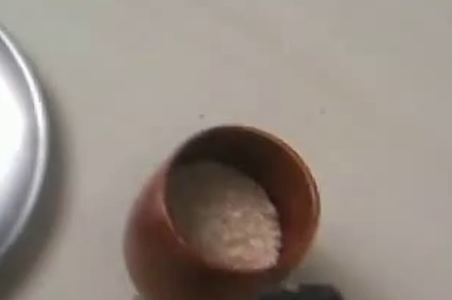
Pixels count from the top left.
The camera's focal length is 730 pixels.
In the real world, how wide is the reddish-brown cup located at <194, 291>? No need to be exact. That'd be about 9 cm.
